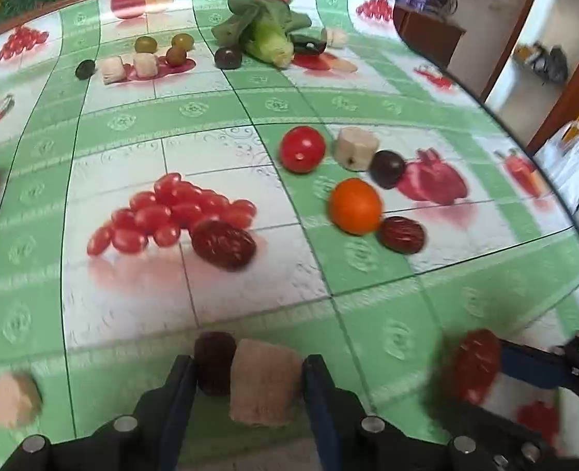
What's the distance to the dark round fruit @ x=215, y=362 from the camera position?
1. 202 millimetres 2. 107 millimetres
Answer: 2. 107 millimetres
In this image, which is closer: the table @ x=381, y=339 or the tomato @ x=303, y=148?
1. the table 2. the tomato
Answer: 1. the table
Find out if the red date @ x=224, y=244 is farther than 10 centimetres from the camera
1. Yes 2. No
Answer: 1. Yes
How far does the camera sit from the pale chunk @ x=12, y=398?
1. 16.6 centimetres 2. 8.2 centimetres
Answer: 2. 8.2 centimetres
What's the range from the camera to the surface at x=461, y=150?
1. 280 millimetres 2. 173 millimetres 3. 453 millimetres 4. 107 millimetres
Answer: 1. 280 millimetres
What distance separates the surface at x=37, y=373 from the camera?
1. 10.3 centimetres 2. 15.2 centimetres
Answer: 1. 10.3 centimetres
